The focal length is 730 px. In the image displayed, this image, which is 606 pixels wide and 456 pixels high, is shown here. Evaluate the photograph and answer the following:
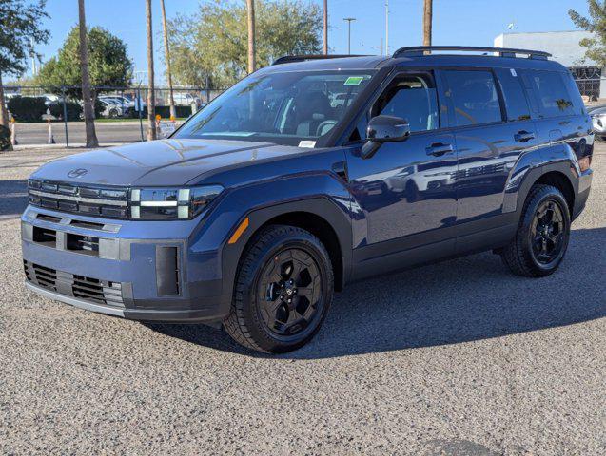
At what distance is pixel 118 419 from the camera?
3.77 meters

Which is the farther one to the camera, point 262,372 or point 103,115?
point 103,115

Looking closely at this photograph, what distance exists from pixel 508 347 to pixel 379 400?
1.31 metres

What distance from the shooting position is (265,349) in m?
4.63

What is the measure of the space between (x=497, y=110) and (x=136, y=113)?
167ft

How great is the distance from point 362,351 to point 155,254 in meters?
1.54

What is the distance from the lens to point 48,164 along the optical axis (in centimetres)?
494

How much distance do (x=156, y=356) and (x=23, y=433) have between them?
3.87 feet

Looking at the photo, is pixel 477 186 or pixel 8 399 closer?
pixel 8 399

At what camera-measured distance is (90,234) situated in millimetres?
4305

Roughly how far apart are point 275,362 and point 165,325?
3.48 ft

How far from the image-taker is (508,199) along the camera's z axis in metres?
6.27

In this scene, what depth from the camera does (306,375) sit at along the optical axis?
14.4ft

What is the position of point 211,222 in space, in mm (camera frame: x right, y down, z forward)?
(-522, -30, 4195)

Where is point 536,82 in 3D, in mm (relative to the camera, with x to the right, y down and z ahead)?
(2172, -1361, 6844)

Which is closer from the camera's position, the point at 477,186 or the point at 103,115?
the point at 477,186

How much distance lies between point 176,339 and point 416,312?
188 cm

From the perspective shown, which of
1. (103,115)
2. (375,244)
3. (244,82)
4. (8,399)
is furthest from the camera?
(103,115)

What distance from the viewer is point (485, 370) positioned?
4.46m

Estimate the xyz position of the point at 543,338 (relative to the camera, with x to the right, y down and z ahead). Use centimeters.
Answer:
(167, 77, 509)

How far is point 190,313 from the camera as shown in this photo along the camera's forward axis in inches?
167

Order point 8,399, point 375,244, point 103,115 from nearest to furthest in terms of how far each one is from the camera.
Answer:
1. point 8,399
2. point 375,244
3. point 103,115

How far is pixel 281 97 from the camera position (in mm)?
5680
